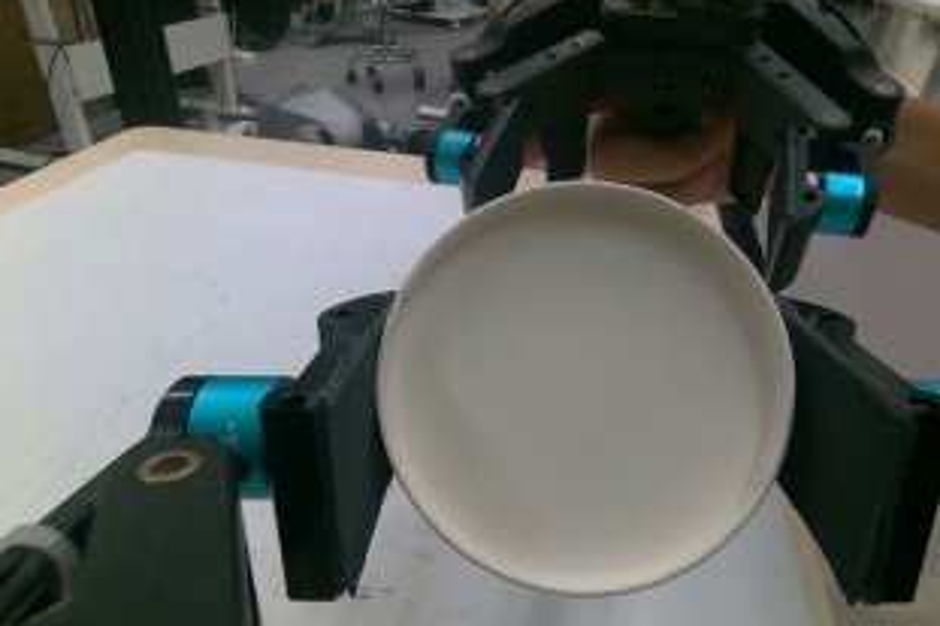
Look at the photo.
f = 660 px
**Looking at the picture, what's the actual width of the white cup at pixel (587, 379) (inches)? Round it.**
2 inches, roughly.

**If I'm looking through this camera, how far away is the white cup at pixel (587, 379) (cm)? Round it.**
The camera is 9 centimetres from the white cup at pixel (587, 379).

